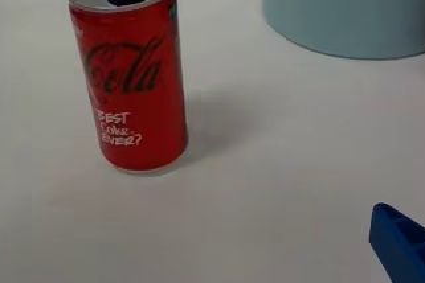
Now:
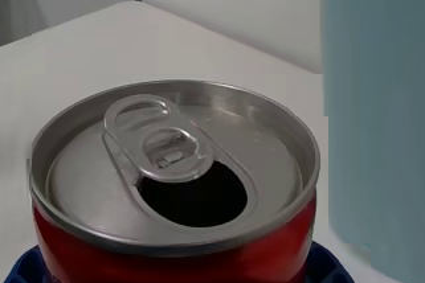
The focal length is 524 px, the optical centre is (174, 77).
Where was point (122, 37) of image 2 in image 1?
out of view
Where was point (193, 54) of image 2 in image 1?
out of view
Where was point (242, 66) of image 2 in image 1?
out of view
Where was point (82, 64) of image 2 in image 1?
out of view
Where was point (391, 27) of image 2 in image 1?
out of view
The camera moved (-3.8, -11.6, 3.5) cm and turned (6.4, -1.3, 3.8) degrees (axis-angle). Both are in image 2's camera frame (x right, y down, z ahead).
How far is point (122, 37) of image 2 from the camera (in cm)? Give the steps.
Match in image 1: out of view, so can't triangulate
Estimated depth ≈ 76.1 cm
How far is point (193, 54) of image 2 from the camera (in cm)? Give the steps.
Match in image 1: out of view, so can't triangulate
Estimated depth ≈ 67.5 cm
